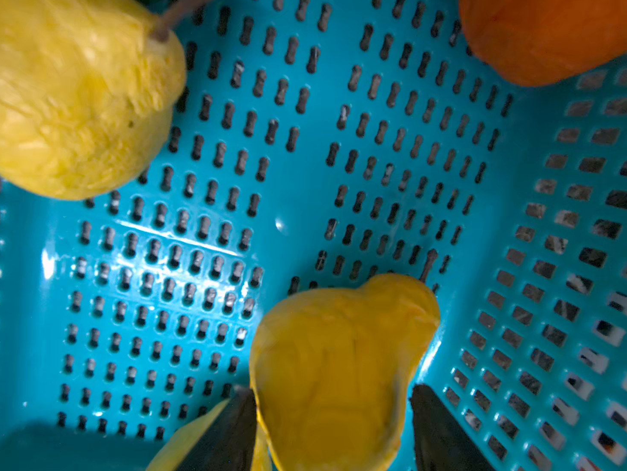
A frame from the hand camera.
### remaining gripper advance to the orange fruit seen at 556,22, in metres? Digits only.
0.041

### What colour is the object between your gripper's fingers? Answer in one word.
Yellow

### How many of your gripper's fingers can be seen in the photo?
Two of your gripper's fingers can be seen.

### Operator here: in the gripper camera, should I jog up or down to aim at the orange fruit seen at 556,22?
up

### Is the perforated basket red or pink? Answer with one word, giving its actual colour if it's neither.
Blue

